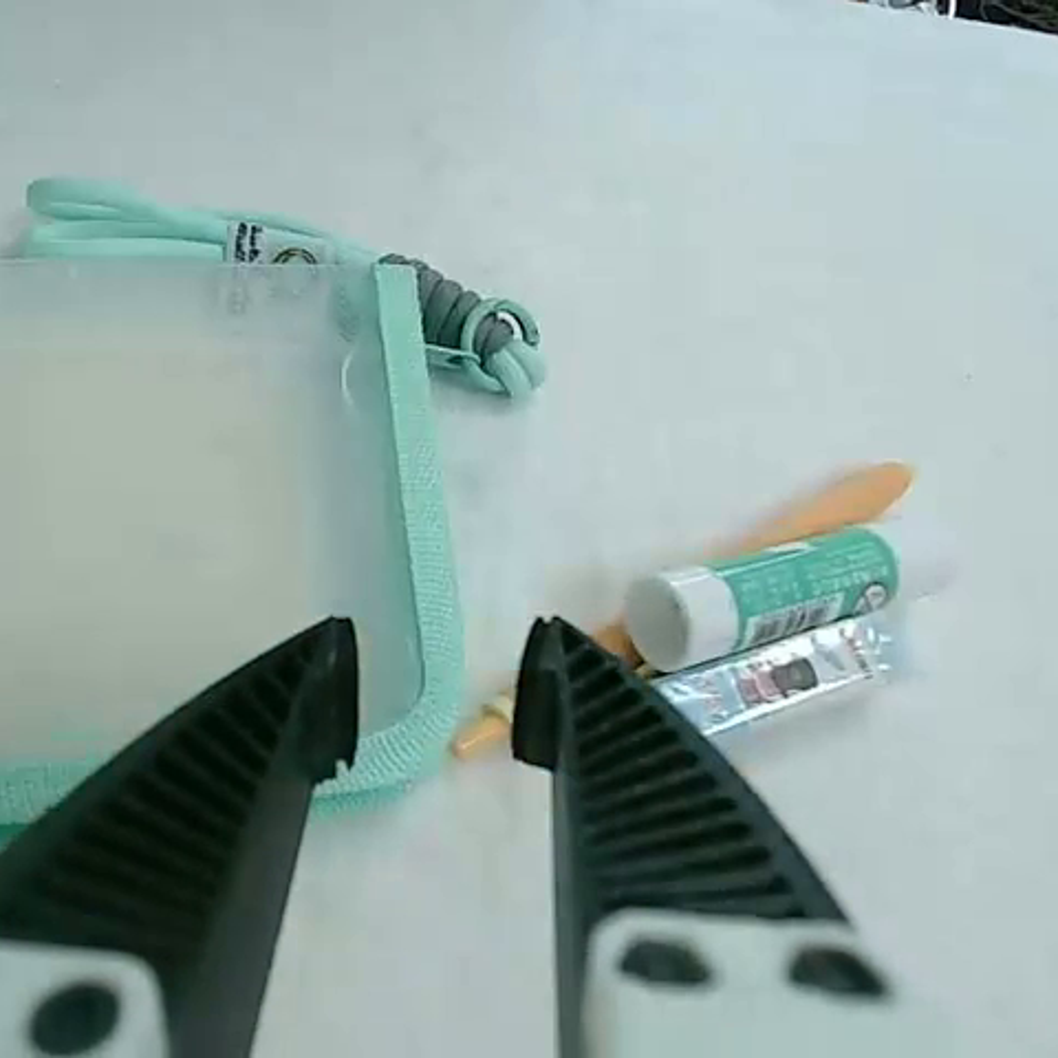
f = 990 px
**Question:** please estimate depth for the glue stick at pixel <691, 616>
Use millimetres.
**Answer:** roughly 198 millimetres

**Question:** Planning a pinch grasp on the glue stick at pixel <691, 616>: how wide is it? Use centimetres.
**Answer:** roughly 1.8 centimetres

